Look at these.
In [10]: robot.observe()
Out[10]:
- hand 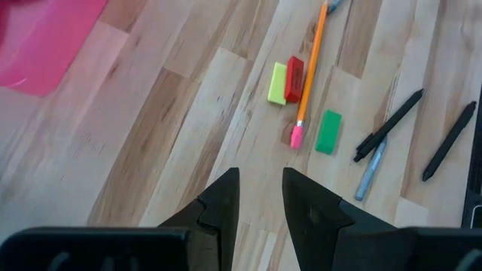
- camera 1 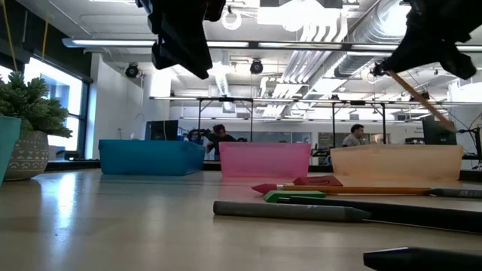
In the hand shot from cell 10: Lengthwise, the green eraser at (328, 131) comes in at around 5.2cm.
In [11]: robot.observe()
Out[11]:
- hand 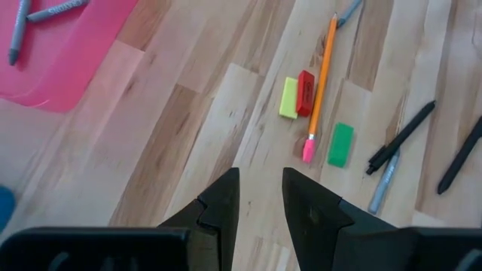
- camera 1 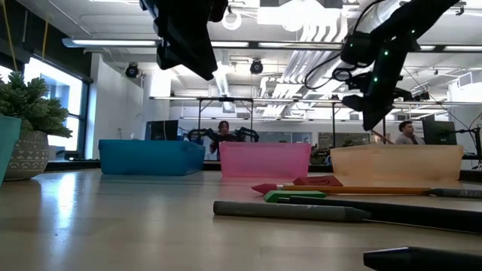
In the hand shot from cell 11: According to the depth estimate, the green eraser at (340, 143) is 28.0cm from the camera.
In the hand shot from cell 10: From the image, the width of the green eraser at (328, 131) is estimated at 2.3cm.
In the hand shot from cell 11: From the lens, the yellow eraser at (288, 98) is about 28.0cm away.
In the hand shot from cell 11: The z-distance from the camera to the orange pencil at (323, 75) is 29.3cm.
